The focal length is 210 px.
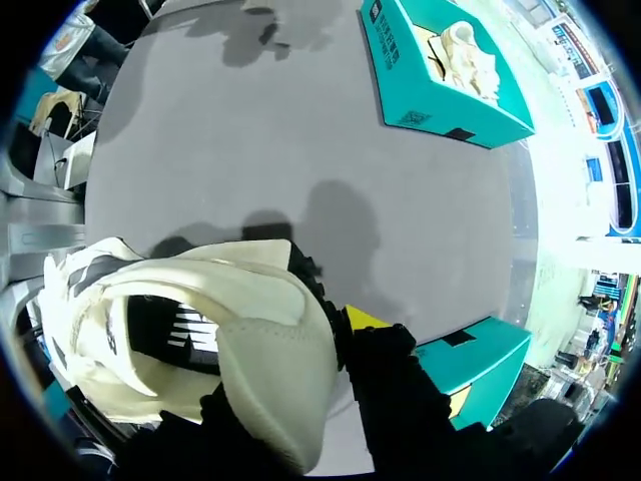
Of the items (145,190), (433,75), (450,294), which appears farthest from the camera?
(450,294)

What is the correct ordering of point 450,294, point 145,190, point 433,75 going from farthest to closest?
1. point 450,294
2. point 145,190
3. point 433,75

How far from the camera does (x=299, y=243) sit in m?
0.30

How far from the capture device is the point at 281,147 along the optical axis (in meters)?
0.29

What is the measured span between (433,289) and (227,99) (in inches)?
18.81

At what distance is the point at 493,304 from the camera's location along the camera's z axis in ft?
1.19

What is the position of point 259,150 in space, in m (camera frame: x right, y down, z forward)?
(-0.095, -0.117, 0.285)

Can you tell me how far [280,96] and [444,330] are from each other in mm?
517

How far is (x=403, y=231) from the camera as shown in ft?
1.05

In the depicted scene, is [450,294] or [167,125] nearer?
[167,125]

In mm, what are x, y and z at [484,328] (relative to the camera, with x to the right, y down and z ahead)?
(339, 208, 322)

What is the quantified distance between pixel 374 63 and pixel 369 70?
0.078ft

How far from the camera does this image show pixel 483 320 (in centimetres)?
35.5

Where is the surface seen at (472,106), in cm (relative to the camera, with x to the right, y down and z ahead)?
(21.0, -17.7, 21.0)

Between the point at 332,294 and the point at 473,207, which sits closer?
the point at 332,294

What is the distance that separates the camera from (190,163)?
26.8cm

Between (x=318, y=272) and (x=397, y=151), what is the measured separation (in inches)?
8.98

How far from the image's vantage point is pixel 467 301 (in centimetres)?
34.7

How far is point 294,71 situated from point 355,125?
0.15 meters

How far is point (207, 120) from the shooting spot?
0.27 metres

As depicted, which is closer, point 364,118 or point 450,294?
point 364,118

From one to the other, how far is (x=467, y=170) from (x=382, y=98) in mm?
218

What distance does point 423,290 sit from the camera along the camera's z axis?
32.9cm
